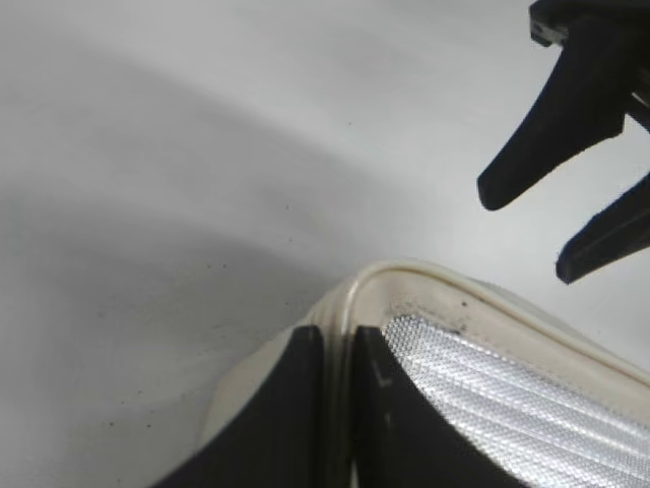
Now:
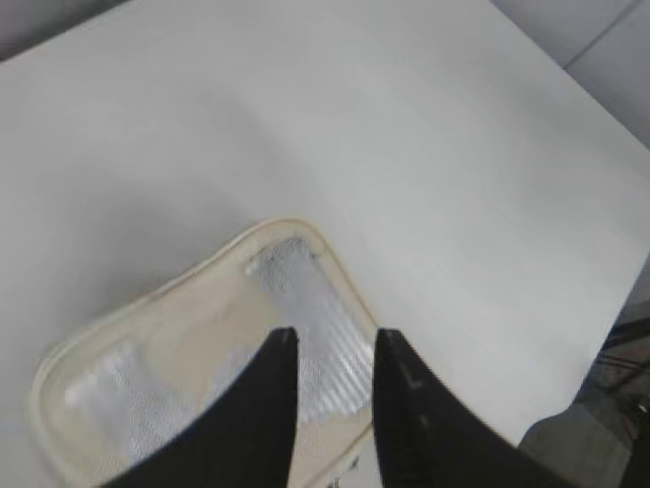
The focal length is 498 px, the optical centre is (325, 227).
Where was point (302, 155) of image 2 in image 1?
[301, 103]
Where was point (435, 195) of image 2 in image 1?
[493, 92]
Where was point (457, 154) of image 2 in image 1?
[491, 23]
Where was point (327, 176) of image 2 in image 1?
[350, 122]
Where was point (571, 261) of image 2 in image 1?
out of view
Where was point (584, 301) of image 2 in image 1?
out of view
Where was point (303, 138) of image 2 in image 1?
[290, 77]
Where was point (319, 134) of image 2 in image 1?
[309, 62]
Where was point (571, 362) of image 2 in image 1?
out of view
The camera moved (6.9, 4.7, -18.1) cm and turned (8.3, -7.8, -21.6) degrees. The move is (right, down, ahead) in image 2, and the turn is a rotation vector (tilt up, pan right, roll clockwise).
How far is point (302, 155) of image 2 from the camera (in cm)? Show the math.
Match in image 1: (301, 103)
Lens distortion: small
With the camera's turn undone = (301, 103) rotated by (-8.3, 7.8, 21.6) degrees = (401, 188)
Shift in x = 401 - 302 = 99 px
Pixels from centre = 401 - 325 = 76 px
Depth = (focal length * move right - pixels from centre * move ahead) / shift = (498 * 6.9 - 76 * (-18.1)) / 99 = (3436.2 - (-1375.6)) / 99 = 4811.8 / 99 = 48.6 cm
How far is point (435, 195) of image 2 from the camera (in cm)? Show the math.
Match in image 1: (493, 92)
Lens distortion: small
With the camera's turn undone = (493, 92) rotated by (-8.3, 7.8, 21.6) degrees = (594, 246)
Shift in x = 594 - 435 = 159 px
Pixels from centre = 594 - 325 = 269 px
Depth = (focal length * move right - pixels from centre * move ahead) / shift = (498 * 6.9 - 269 * (-18.1)) / 159 = (3436.2 - (-4868.9)) / 159 = 8305.1 / 159 = 52.2 cm
